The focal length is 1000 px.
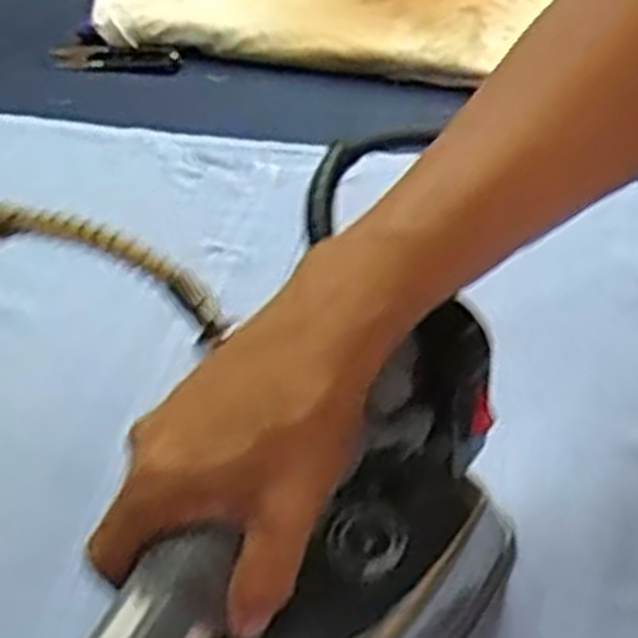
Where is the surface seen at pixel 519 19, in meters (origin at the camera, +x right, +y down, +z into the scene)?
(0.149, -0.221, 0.730)

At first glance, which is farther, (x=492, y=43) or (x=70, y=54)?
(x=70, y=54)

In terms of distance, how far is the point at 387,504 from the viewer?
0.392 metres

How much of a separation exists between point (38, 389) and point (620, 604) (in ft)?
1.027

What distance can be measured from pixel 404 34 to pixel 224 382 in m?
0.462

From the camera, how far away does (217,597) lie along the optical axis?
0.327m

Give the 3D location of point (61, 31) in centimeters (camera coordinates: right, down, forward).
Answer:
(-19.8, -22.4, 82.1)

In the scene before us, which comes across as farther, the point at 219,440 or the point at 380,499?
the point at 380,499

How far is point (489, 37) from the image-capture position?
0.711 metres

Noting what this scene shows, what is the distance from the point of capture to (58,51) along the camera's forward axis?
2.586 ft

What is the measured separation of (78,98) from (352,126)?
0.207 meters

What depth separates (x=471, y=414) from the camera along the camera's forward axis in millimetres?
409

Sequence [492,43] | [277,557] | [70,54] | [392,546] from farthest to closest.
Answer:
[70,54]
[492,43]
[392,546]
[277,557]

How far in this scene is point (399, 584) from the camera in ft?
1.282

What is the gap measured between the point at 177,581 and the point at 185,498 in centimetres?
2.6

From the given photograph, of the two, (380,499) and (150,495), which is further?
(380,499)

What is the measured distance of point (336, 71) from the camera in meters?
0.722

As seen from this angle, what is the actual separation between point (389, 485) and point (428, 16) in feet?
1.468

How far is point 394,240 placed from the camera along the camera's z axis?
0.329m

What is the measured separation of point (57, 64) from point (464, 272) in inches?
20.70

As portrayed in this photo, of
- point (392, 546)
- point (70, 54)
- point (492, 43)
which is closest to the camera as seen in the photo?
point (392, 546)

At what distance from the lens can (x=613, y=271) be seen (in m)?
0.566

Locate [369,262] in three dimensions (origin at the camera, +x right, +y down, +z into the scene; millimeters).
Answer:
(17, -18, 328)
